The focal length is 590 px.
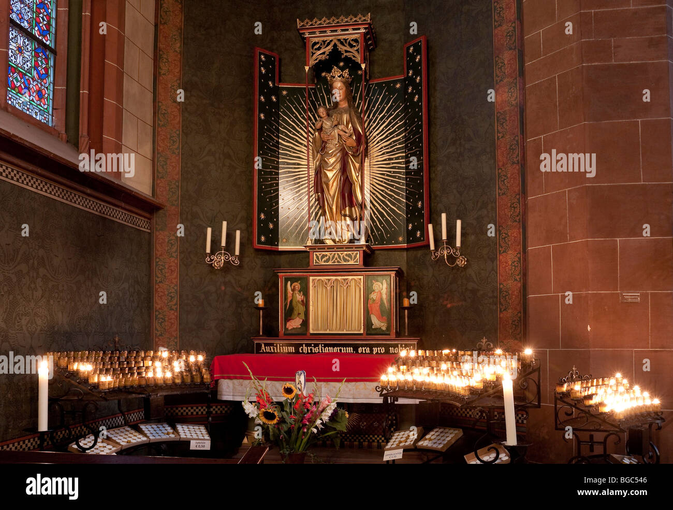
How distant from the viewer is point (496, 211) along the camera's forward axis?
870cm

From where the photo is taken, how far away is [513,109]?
8.64 m

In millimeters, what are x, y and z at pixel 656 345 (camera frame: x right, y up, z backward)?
(3539, -1000, -6535)

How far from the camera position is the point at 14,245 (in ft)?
20.1

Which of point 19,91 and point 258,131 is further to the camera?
point 258,131

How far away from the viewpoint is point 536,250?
7508mm

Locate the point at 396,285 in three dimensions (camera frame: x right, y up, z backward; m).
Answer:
(0.93, -0.47, -9.09)

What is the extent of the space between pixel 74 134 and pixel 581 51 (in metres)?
6.58

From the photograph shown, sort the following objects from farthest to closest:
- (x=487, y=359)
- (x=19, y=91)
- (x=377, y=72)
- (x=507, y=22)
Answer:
(x=377, y=72)
(x=507, y=22)
(x=19, y=91)
(x=487, y=359)

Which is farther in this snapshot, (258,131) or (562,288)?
(258,131)

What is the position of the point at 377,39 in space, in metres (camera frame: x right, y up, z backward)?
(0.73, 3.89, -10.64)

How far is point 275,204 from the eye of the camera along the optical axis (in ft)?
34.0

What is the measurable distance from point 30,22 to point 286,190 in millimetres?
4590

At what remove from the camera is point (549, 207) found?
7348mm

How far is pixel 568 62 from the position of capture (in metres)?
7.21

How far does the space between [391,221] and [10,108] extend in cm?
583

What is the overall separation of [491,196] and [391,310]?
2.26 m

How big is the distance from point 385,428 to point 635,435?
2.75 meters

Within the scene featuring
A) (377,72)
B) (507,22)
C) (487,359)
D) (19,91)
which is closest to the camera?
(487,359)

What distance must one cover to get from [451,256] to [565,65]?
3.24 meters

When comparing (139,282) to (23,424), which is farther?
(139,282)

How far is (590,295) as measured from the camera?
267 inches

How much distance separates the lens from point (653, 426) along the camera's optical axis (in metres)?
6.28
